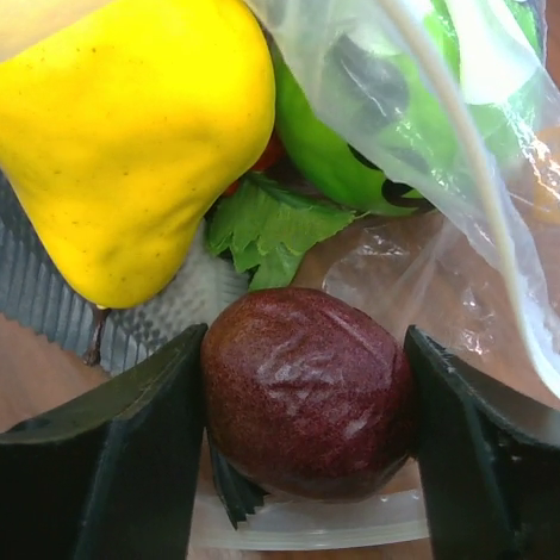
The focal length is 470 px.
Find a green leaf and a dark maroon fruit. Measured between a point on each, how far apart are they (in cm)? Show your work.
Green leaf: pixel (263, 226), depth: about 16.2 cm
Dark maroon fruit: pixel (305, 387), depth: about 10.8 cm
Difference across the image: about 4.6 cm
Depth difference = 16.2 - 10.8 = 5.4 cm
Straight-line distance = sqrt(difference across the image^2 + depth difference^2) = sqrt(4.6^2 + 5.4^2) = 7.1 cm
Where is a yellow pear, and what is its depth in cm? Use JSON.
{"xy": [128, 119], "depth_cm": 10.7}
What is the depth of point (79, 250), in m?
0.12
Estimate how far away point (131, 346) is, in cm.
15.7
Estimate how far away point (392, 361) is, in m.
0.12
